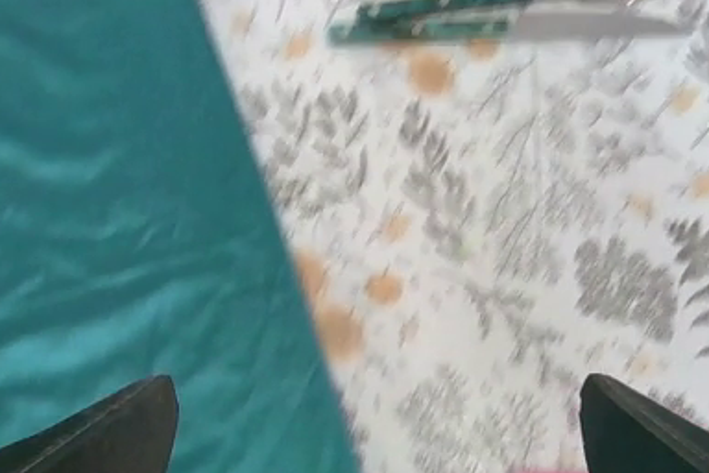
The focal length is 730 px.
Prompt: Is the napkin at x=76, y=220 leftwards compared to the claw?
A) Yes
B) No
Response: A)

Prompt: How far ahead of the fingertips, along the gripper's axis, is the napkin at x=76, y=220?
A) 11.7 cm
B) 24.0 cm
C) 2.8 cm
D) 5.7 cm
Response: B)

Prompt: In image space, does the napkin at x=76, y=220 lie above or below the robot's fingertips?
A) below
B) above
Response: B)

